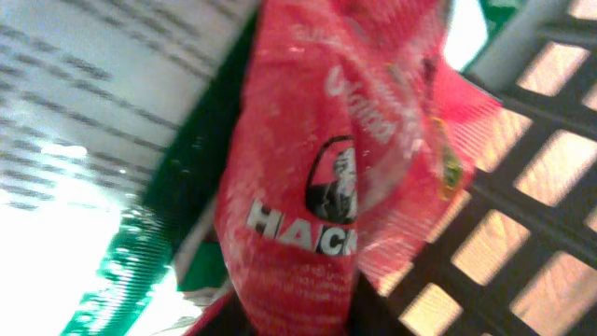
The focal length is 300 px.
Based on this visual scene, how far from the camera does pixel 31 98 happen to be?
0.198 ft

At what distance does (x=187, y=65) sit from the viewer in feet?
0.23

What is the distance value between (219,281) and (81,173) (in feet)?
0.19

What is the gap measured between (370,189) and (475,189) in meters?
0.06

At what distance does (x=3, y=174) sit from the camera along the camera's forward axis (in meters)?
0.06

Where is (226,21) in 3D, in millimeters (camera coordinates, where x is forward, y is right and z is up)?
(70, -17, 34)

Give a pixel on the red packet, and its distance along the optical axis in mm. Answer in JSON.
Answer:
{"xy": [345, 187], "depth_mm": 65}

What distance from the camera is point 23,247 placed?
72 millimetres

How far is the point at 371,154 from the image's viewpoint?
0.08 metres

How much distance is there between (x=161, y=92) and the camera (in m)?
0.07

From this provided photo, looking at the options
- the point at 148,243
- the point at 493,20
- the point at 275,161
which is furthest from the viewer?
the point at 493,20

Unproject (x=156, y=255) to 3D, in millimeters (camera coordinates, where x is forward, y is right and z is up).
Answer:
(90, -43, -26)

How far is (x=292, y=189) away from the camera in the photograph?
64mm

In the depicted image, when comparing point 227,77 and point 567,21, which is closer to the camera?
point 227,77

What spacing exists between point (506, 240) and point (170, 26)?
12.3 cm

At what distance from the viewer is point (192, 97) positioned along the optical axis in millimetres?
75

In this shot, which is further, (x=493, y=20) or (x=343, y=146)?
(x=493, y=20)

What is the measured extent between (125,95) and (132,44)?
11 millimetres
